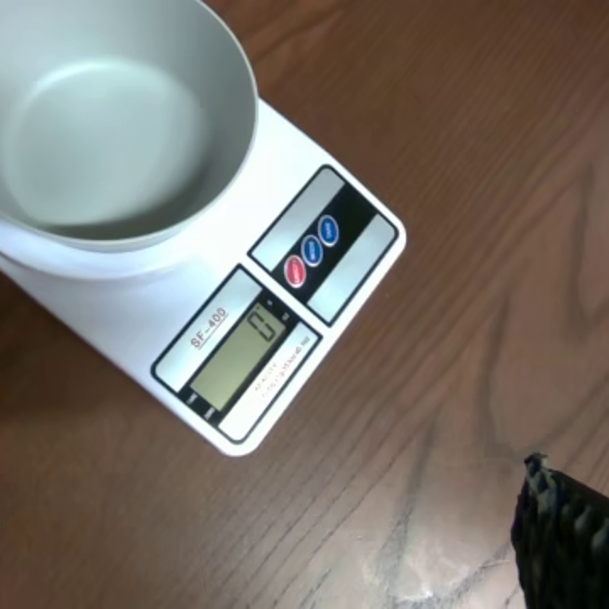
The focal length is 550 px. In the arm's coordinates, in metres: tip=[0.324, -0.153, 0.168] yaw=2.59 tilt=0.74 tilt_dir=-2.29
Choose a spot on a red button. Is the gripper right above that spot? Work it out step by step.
Red button: pixel (293, 264)
Spot straight below the gripper: (197, 474)
Error right in the image ~ 0.041 m
Error up in the image ~ 0.101 m
Image right, in the arm's axes = (cos(yaw), sin(yaw)) = (cos(2.59), sin(2.59)) = (-0.852, 0.524)
Image up, in the arm's axes = (-sin(yaw), cos(yaw)) = (-0.524, -0.852)
Move = error right * image right + error up * image up = 0.041 * (-0.852, 0.524) + 0.101 * (-0.524, -0.852) = (-0.088, -0.065) m
Target = tip + move = (0.324, -0.153) + (-0.088, -0.065) = (0.236, -0.218) m
Distance to move = sqrt((-0.088)**2 + (-0.065)**2) = 0.109 m
Lined up (within 0.02 m)? 0.109 >= 0.02, so no
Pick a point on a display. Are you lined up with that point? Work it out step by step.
Display: pixel (259, 330)
Spot straight below the gripper: (197, 474)
Error right in the image ~ 0.026 m
Error up in the image ~ 0.066 m
Image right, in the arm's axes = (cos(yaw), sin(yaw)) = (cos(2.59), sin(2.59)) = (-0.852, 0.524)
Image up, in the arm's axes = (-sin(yaw), cos(yaw)) = (-0.524, -0.852)
Move = error right * image right + error up * image up = 0.026 * (-0.852, 0.524) + 0.066 * (-0.524, -0.852) = (-0.057, -0.043) m
Target = tip + move = (0.324, -0.153) + (-0.057, -0.043) = (0.267, -0.196) m
Distance to move = sqrt((-0.057)**2 + (-0.043)**2) = 0.071 m
Lined up (within 0.02 m)? 0.071 >= 0.02, so no
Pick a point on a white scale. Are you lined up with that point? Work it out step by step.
White scale: pixel (217, 310)
Spot straight below the gripper: (197, 474)
Error right in the image ~ 0.005 m
Error up in the image ~ 0.074 m
Image right, in the arm's axes = (cos(yaw), sin(yaw)) = (cos(2.59), sin(2.59)) = (-0.852, 0.524)
Image up, in the arm's axes = (-sin(yaw), cos(yaw)) = (-0.524, -0.852)
Move = error right * image right + error up * image up = 0.005 * (-0.852, 0.524) + 0.074 * (-0.524, -0.852) = (-0.043, -0.060) m
Target = tip + move = (0.324, -0.153) + (-0.043, -0.060) = (0.281, -0.213) m
Distance to move = sqrt((-0.043)**2 + (-0.060)**2) = 0.074 m
Lined up (within 0.02 m)? 0.074 >= 0.02, so no
